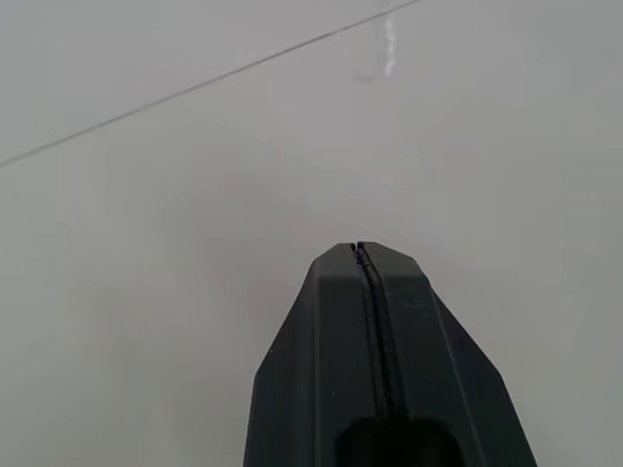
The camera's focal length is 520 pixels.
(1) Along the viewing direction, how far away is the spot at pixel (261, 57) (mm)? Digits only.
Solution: 255
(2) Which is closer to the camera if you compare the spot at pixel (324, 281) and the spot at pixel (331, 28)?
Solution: spot at pixel (324, 281)
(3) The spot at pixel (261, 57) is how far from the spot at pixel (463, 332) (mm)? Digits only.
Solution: 214
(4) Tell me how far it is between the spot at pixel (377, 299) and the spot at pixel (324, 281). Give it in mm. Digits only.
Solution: 8
